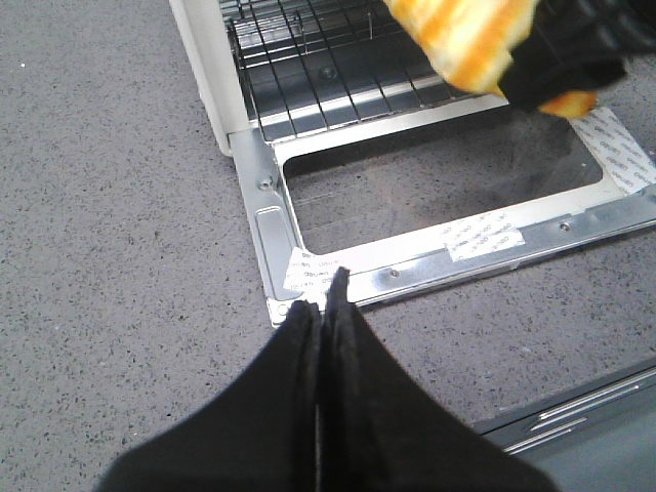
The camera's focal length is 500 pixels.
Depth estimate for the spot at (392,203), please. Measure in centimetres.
approximately 39.1 cm
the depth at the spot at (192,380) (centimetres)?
approximately 32.3 cm
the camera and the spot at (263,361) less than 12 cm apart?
yes
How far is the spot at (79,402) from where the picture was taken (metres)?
approximately 0.319 m
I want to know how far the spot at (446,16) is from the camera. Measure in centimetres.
approximately 29.1 cm
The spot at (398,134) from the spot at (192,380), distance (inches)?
approximately 9.9 in
